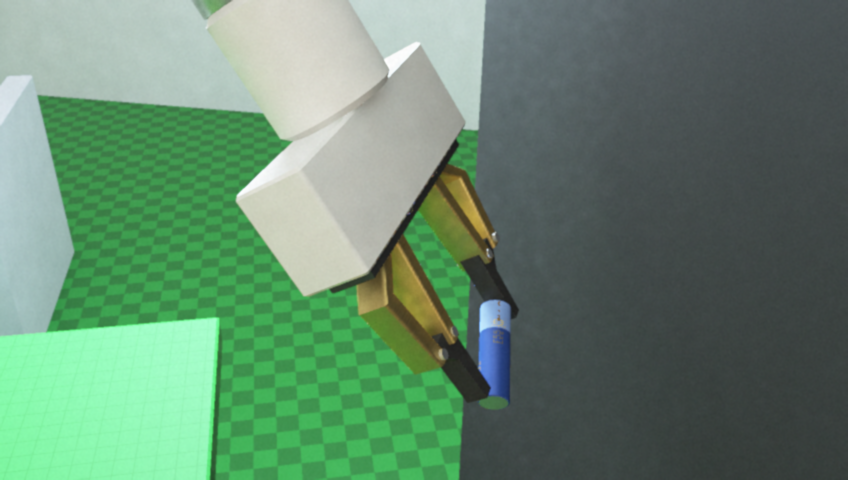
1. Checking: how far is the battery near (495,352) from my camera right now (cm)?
37.3cm
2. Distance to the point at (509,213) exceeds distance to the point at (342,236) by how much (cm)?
29.5cm
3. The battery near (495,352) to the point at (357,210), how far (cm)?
11.2cm
